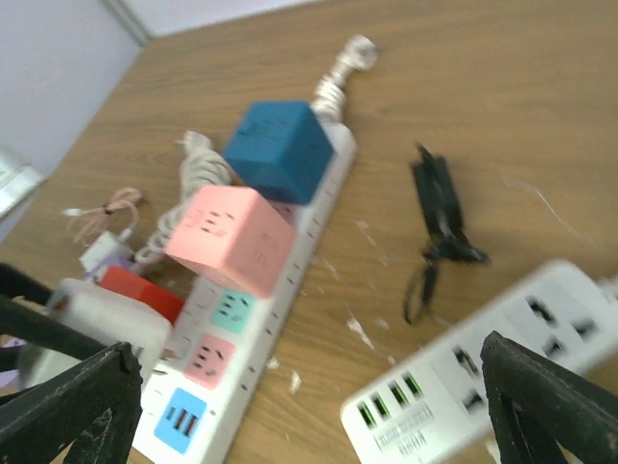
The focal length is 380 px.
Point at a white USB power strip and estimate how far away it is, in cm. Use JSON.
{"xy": [423, 410], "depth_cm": 20.3}
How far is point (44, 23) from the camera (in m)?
0.62
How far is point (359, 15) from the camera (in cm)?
47.6
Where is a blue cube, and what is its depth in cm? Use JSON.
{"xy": [280, 149], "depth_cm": 26.6}
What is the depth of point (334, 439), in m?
0.24
